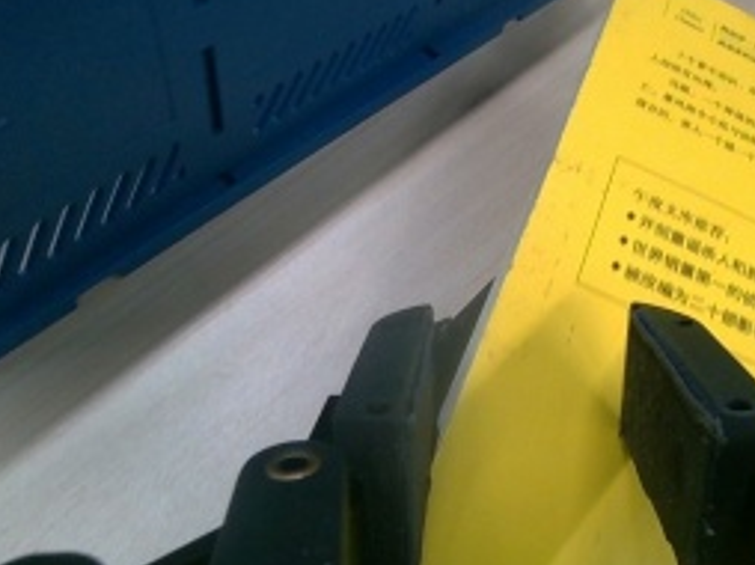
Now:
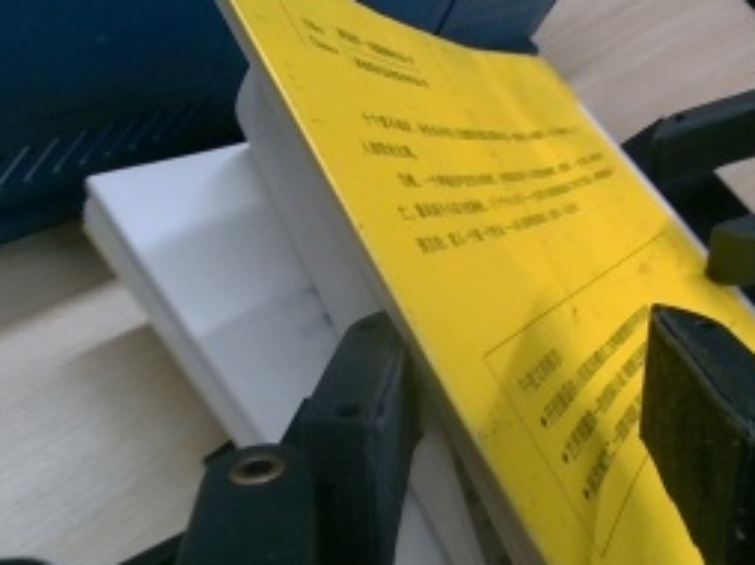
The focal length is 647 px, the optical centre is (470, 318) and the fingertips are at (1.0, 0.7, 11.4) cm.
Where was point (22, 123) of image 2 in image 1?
out of view
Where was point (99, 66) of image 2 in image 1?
[19, 152]
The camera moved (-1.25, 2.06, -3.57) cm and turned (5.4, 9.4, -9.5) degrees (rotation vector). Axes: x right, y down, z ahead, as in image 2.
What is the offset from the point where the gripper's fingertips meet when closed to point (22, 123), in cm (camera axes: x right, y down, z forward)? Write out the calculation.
Match in image 1: out of view, so can't triangulate
Estimated depth ≈ 13.5 cm
Right of the camera ≈ -9.5 cm
Down from the camera ≈ -4.1 cm
From the fingertips = (right, down, depth) - fingertips = (-9.5, -4.1, 13.5) - (1.0, 0.7, 11.4) = (-10.5, -4.8, 2.1) cm
Between the fingers? no
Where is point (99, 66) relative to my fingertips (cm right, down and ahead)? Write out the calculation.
Match in image 1: (19, 152)
Lens distortion: small
With the camera's turn undone = (19, 152) rotated by (-5.4, -9.4, 9.5) degrees = (-110, 109)
Parallax in x = -110 - 99 = -209 px
Pixels from centre = -110 - 470 = -580 px
Depth = (focal length * move right - pixels from centre * move ahead) / parallax = (647 * (-1.25) - (-580) * (-3.57)) / (-209) = (-808.75 - 2070.6) / (-209) = -2879.35 / (-209) = 13.8 cm
Right of the camera = (x - centre x) * depth / focal length = (99 - 470) * 13.8 / 647 = -7.9 cm
Down from the camera = (y - centre y) * depth / focal length = (66 - 318) * 13.8 / 647 = -5.4 cm
From the fingertips = (right, down, depth) - fingertips = (-7.9, -5.4, 13.8) - (1.0, 0.7, 11.4) = (-8.9, -6.1, 2.4) cm
Between the fingers? no
